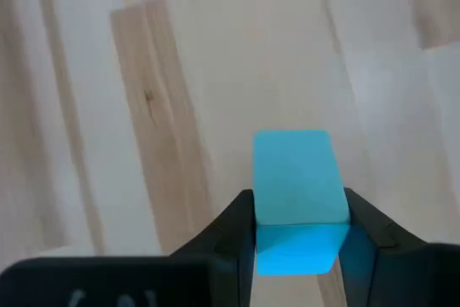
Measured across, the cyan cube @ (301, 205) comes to 2.8 cm.
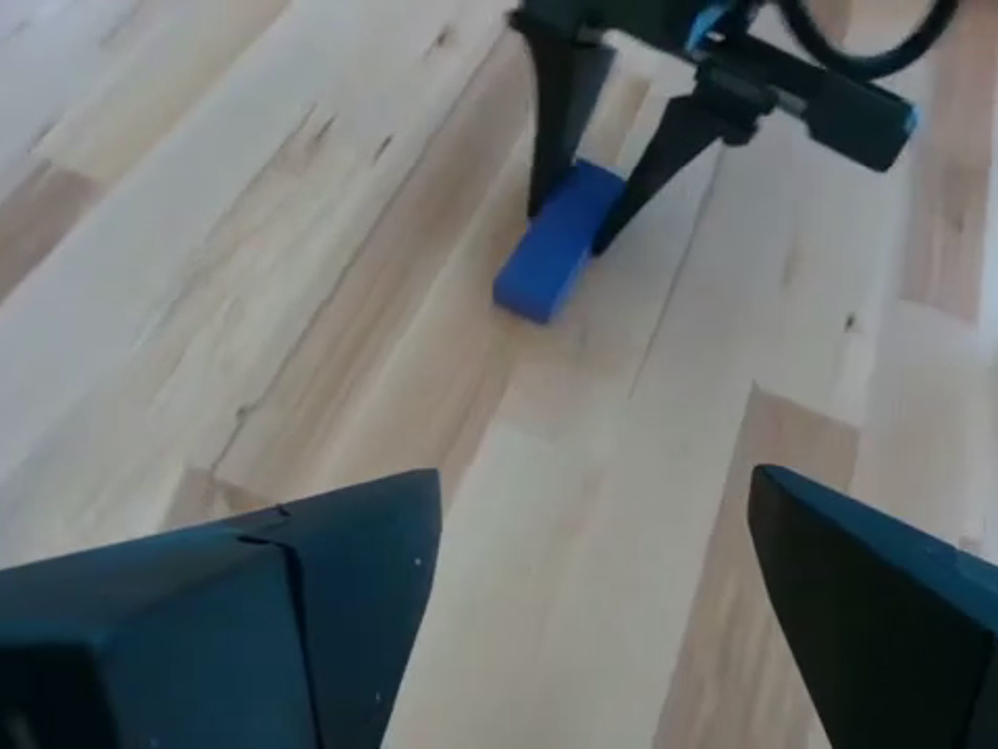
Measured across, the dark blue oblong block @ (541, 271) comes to 2.6 cm.
